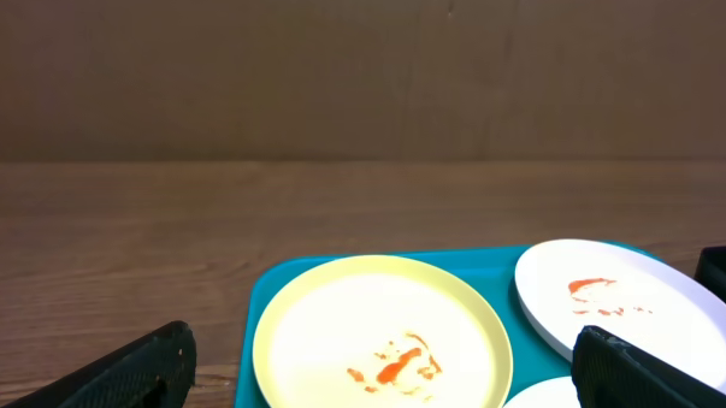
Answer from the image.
[INFO] tool tip to the yellow-green plate at (382, 336) along axis: 16.0cm.
